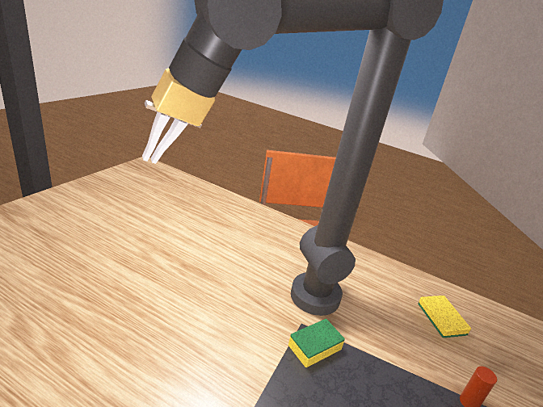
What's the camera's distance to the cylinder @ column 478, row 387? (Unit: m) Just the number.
0.686
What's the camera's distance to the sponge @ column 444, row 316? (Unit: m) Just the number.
0.894
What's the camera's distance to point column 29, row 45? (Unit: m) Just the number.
1.918
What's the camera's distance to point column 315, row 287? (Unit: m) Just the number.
0.868
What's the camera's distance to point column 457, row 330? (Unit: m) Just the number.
0.864
